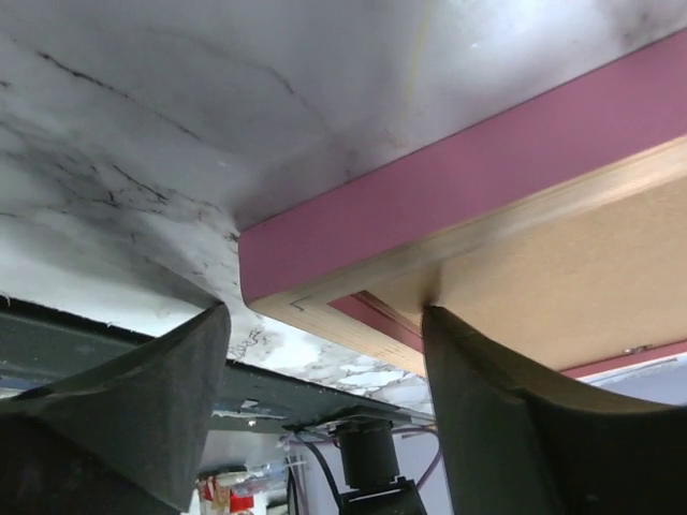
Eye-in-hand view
**Question:** How much distance separates the camera from the surface at x=207, y=76?
[A] 11.7 centimeters
[B] 6.7 centimeters
**Answer:** [B] 6.7 centimeters

**Question:** The surface at x=557, y=189 — depth?
[A] 23.7 centimeters
[B] 13.4 centimeters
[C] 7.6 centimeters
**Answer:** [C] 7.6 centimeters

**Question:** Tell me how far it is between the surface at x=332, y=398 and the surface at x=386, y=311.
[A] 11.0 centimeters
[B] 15.8 centimeters
[C] 22.6 centimeters
**Answer:** [C] 22.6 centimeters

**Question:** which is deeper the surface at x=449, y=458 or the surface at x=386, y=311
[A] the surface at x=386, y=311
[B] the surface at x=449, y=458
**Answer:** [A] the surface at x=386, y=311

**Question:** From where the camera is, is the surface at x=332, y=398 the more distant one compared to the surface at x=106, y=339?
[A] Yes
[B] No
**Answer:** [A] Yes

**Question:** How far away does the surface at x=45, y=405 sit from the point where this was shot?
[A] 6.2 centimeters
[B] 9.6 centimeters
[C] 4.0 centimeters
[D] 2.6 centimeters
**Answer:** [A] 6.2 centimeters

